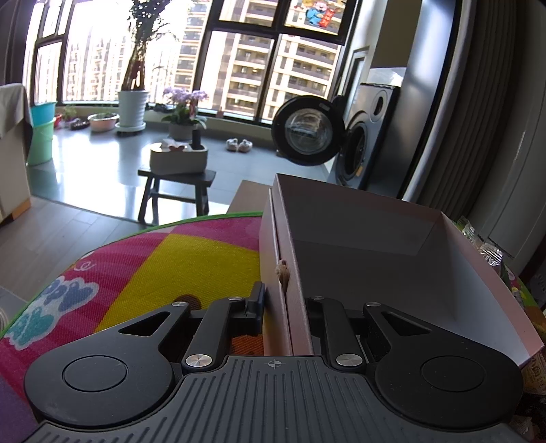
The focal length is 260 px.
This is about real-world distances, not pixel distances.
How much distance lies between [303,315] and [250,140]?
252.3 cm

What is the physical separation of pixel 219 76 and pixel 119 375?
106.68 inches

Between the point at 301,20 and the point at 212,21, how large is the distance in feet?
2.883

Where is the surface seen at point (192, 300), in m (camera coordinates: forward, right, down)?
(0.164, -0.056, 0.052)

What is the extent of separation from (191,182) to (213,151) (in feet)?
3.794

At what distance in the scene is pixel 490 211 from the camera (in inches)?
26.84

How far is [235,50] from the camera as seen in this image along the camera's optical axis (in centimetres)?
207.2

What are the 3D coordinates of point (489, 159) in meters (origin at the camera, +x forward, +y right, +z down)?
(0.699, 0.830, -0.251)

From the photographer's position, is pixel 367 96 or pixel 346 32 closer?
pixel 367 96

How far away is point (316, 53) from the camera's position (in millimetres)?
2075

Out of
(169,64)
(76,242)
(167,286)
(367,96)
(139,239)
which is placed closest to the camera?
(167,286)

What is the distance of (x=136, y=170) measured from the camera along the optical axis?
146.5 cm

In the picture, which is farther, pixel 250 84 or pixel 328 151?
pixel 250 84

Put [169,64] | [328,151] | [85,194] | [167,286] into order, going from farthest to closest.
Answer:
1. [169,64]
2. [328,151]
3. [85,194]
4. [167,286]

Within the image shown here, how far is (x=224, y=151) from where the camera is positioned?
2095 millimetres

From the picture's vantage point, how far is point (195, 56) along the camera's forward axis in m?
2.067

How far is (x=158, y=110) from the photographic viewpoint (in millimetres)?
2244

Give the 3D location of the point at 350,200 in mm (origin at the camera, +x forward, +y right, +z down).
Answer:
(221, 68, -22)

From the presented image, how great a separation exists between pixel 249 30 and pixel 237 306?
8.761 feet

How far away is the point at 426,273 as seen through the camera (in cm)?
24.1

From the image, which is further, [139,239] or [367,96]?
[367,96]

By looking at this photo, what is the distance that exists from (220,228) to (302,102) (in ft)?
5.229

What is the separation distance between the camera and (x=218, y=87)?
228.6cm
